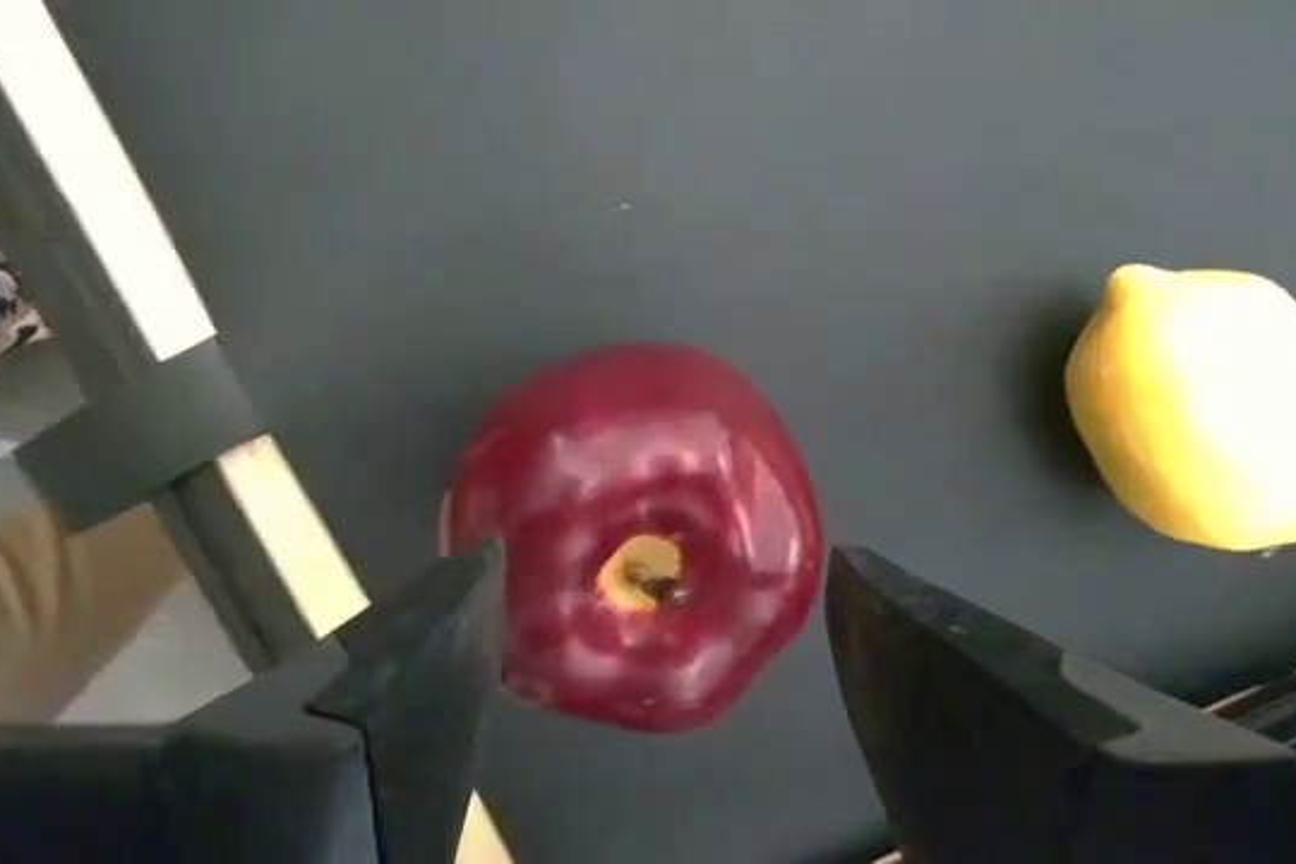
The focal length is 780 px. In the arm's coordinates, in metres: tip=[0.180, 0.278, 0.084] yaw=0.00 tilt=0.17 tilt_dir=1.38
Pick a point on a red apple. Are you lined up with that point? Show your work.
Red apple: at (634, 534)
Where the gripper would land: (670, 543)
Error right in the picture ~ -0.005 m
Error up in the picture ~ 0.002 m
Picture right, in the arm's axes = (cos(yaw), sin(yaw)) = (cos(0.00), sin(0.00)) = (1.000, 0.000)
Picture up, in the arm's axes = (-sin(yaw), cos(yaw)) = (0.000, 1.000)
Move = error right * picture right + error up * picture up = -0.005 * (1.000, 0.000) + 0.002 * (0.000, 1.000) = (-0.005, 0.002) m
New position = tip + move = (0.180, 0.278) + (-0.005, 0.002) = (0.175, 0.280) m
Length of the move = sqrt((-0.005)**2 + 0.002**2) = 0.005 m
Lined up (within 0.02 m)? 0.005 < 0.02, so yes
